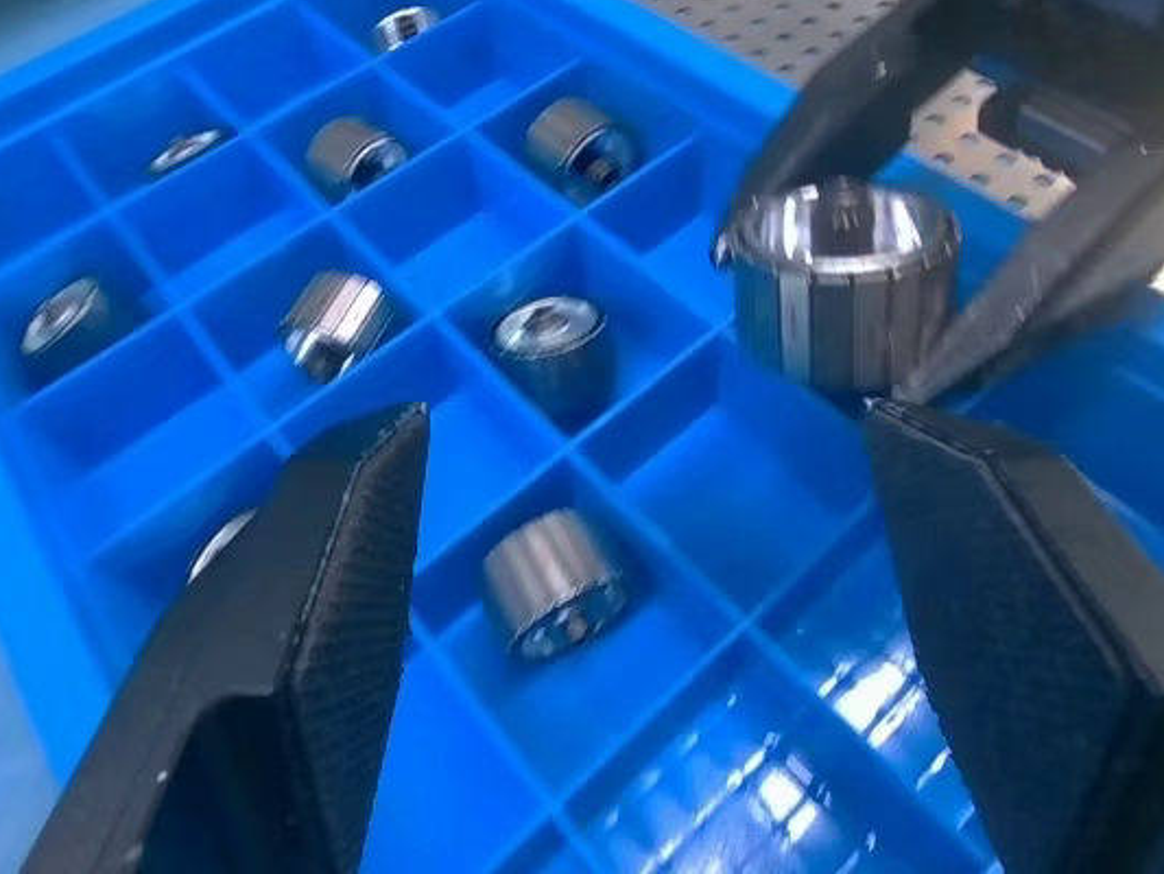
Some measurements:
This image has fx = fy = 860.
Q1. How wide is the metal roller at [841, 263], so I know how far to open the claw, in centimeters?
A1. 3.4

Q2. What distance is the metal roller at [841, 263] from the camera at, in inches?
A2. 5.3

